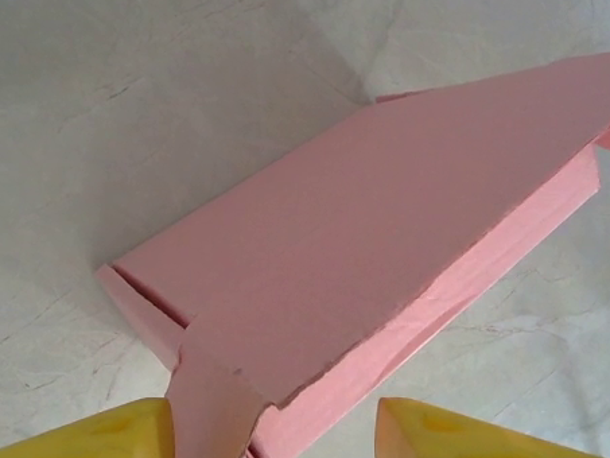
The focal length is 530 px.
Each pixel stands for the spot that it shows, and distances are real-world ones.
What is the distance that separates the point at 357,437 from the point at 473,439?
21.0 centimetres

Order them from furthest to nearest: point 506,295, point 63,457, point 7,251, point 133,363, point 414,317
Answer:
point 506,295, point 133,363, point 7,251, point 414,317, point 63,457

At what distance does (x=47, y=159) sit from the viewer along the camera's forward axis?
0.630 feet

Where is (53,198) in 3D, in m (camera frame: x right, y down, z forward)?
(-0.095, -0.011, 0.194)

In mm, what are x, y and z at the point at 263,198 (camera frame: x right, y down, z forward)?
(-15, -11, 191)

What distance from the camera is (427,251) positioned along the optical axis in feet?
0.360

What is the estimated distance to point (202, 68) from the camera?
219 mm

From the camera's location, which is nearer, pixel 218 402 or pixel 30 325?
pixel 218 402

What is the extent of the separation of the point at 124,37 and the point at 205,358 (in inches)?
5.94

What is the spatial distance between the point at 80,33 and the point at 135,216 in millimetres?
73

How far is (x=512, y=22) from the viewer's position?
0.307 meters

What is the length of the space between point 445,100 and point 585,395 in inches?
10.47

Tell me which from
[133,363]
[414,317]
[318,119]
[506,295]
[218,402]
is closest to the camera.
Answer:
[218,402]

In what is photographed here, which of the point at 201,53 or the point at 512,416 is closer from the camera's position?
the point at 201,53

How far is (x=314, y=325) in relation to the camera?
0.333ft

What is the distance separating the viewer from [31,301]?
192 millimetres

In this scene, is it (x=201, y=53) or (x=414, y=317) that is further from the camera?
(x=201, y=53)

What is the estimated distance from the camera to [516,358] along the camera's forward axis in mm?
326

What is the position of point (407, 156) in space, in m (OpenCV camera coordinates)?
(0.031, -0.022, 0.162)

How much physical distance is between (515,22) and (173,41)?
203 mm

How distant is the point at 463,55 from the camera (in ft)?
0.954

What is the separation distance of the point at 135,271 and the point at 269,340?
0.303 ft

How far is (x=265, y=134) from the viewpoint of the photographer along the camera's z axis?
0.236 metres
